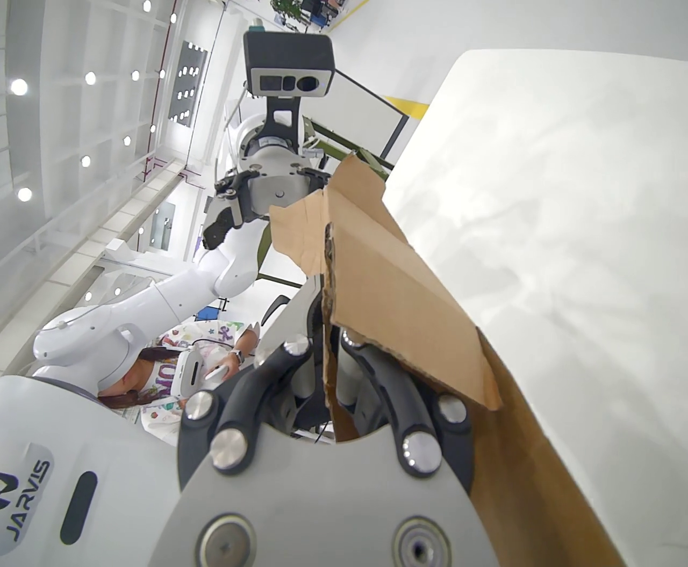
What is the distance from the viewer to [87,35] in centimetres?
357.8

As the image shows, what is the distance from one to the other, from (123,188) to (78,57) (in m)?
2.628

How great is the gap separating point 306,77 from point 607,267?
12.36 inches

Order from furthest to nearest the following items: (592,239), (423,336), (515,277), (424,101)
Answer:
(424,101), (515,277), (592,239), (423,336)

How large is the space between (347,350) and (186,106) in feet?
24.853

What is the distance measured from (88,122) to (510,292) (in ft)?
22.249

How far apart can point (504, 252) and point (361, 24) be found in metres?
4.648

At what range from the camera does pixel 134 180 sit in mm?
5795

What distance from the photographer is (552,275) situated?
260 millimetres

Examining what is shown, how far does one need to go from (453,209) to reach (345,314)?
38.9 cm

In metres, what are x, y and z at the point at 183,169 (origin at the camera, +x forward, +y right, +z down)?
(5.992, -3.619, -2.442)

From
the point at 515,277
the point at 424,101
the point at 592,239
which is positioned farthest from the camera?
the point at 424,101

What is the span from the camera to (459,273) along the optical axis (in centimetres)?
36.9

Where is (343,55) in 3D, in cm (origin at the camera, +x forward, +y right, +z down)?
(379.0, 13.8, -335.2)

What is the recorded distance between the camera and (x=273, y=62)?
176 mm

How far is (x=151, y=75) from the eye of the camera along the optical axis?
5413 millimetres

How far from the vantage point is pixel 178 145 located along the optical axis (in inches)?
234.10

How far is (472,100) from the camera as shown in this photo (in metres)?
0.412

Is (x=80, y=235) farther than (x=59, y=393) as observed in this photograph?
Yes

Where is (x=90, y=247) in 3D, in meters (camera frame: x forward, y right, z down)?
(4.735, -4.740, -0.470)

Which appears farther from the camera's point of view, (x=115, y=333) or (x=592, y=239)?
(x=115, y=333)

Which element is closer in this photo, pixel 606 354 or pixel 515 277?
pixel 606 354

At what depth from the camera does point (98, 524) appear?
0.238 meters
